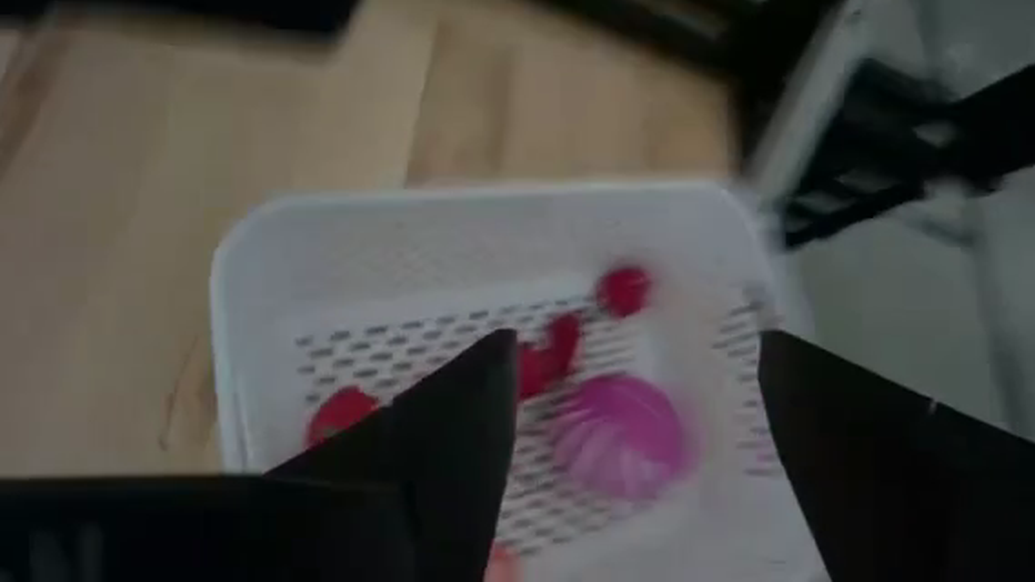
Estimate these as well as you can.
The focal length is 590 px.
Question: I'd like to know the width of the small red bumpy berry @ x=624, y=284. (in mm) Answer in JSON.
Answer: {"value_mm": 24}

